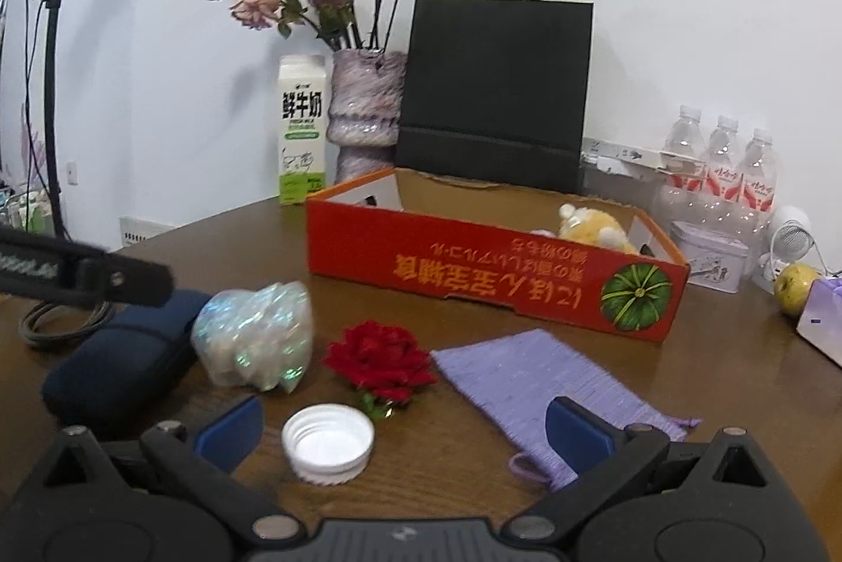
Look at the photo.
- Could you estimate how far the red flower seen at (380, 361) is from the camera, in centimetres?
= 23
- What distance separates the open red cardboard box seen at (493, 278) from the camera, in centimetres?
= 35
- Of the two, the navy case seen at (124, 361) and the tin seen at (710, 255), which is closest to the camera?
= navy case
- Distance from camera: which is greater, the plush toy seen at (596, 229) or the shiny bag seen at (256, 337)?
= plush toy
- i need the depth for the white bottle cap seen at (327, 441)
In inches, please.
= 7
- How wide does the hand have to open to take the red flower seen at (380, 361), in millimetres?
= 53
